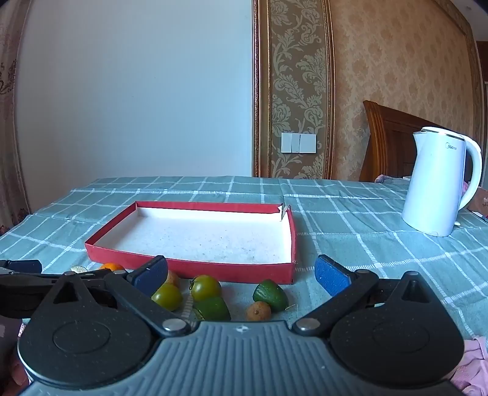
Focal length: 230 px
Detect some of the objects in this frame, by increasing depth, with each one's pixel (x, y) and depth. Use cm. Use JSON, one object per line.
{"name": "green avocado", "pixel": [215, 308], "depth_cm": 20.9}
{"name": "brown round fruit", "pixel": [259, 311], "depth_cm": 21.3}
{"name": "green tomato", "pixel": [168, 296], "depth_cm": 22.5}
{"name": "green avocado", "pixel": [267, 291], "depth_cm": 23.6}
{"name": "green tomato", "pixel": [202, 288], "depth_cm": 23.9}
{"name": "orange fruit", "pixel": [113, 266], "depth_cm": 24.7}
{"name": "brown round fruit", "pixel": [172, 278], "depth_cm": 25.9}
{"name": "red white box lid", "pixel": [243, 242], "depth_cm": 37.7}
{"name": "white wall switch", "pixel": [286, 137], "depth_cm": 95.9}
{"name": "white wall switch", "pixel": [295, 137], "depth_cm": 96.7}
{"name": "white wall switch", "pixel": [307, 141], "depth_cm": 98.7}
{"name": "wooden headboard", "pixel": [391, 151], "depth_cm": 103.0}

